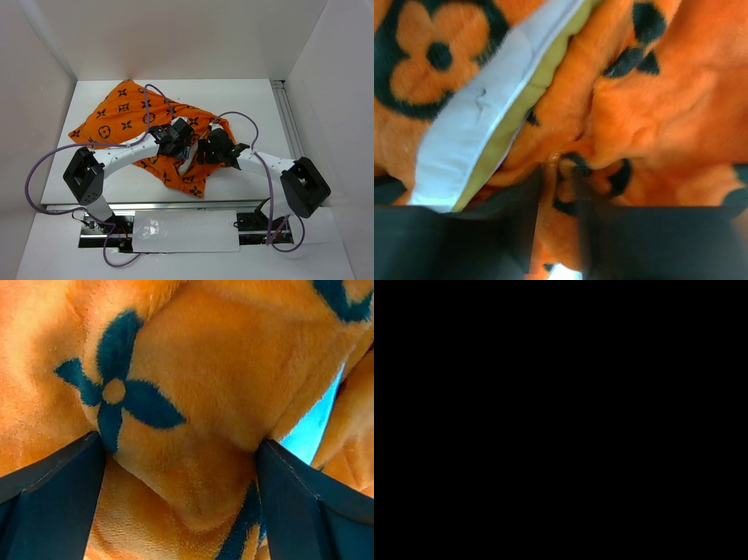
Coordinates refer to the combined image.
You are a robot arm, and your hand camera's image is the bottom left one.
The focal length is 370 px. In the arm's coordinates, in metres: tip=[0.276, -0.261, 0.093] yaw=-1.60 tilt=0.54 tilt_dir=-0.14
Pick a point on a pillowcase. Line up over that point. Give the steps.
Pillowcase: pixel (203, 316)
Going straight down, the gripper lands at: (179, 443)
Offset right in the image ≈ 0.008 m
Offset up in the image ≈ 0.053 m
Image right, in the arm's axes = (cos(yaw), sin(yaw)) = (cos(-1.60), sin(-1.60)) = (-0.029, -1.000)
Image up, in the arm's axes = (-sin(yaw), cos(yaw)) = (1.000, -0.029)
Move = offset right × image right + offset up × image up = 0.008 × (-0.029, -1.000) + 0.053 × (1.000, -0.029) = (0.053, -0.010) m
Target = tip + move = (0.276, -0.261) + (0.053, -0.010) = (0.329, -0.271) m
Length of the move = √(0.053² + (-0.010)²) = 0.054 m
Lined up before moving (within 0.02 m)? 0.054 ≥ 0.02, so no
